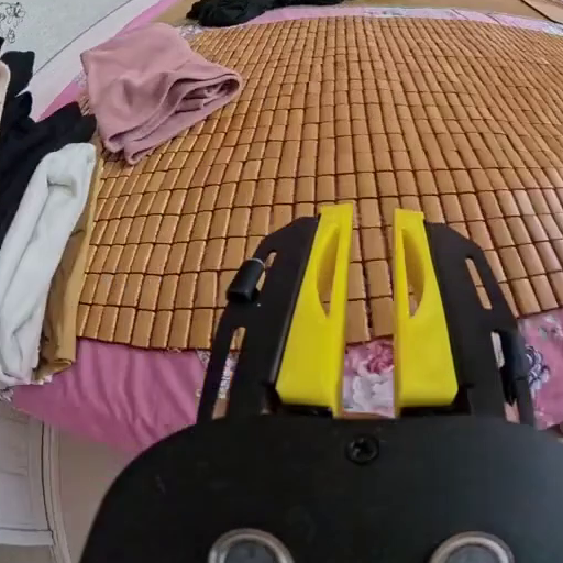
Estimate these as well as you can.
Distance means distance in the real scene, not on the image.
[INFO] the spot at pixel x=465, y=343 / the spot at pixel x=430, y=131 distance: 353 millimetres
[INFO] closer to viewer the spot at pixel x=112, y=141 vs the spot at pixel x=465, y=343: the spot at pixel x=465, y=343
[INFO] the spot at pixel x=430, y=131 range from camera: 320 millimetres
[INFO] distance camera to the spot at pixel x=541, y=385: 186 millimetres
[INFO] the spot at pixel x=172, y=317 z-depth: 286 millimetres
[INFO] the spot at pixel x=507, y=218 range from camera: 247 millimetres
[INFO] straight-line distance the spot at pixel x=172, y=317 to the spot at pixel x=541, y=385: 321 millimetres
